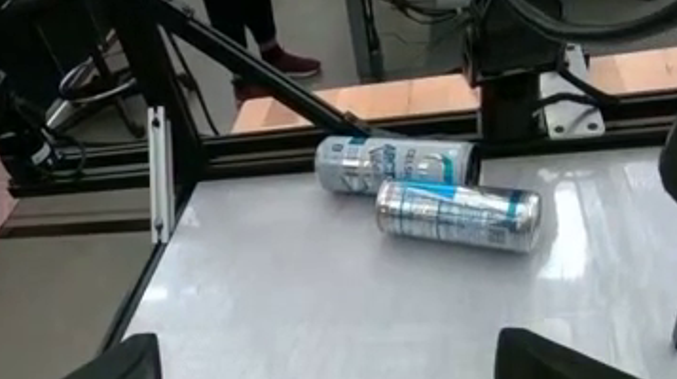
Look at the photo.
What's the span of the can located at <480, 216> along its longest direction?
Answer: 139 mm.
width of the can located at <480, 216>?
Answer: About 46 mm across.
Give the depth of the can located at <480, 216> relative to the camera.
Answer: The depth is 514 mm.
